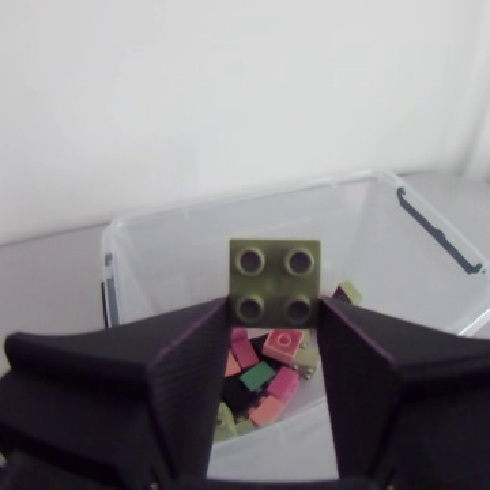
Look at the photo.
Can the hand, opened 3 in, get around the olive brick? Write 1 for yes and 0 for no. 1
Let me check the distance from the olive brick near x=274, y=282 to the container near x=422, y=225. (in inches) 9.2
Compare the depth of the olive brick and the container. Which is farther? container
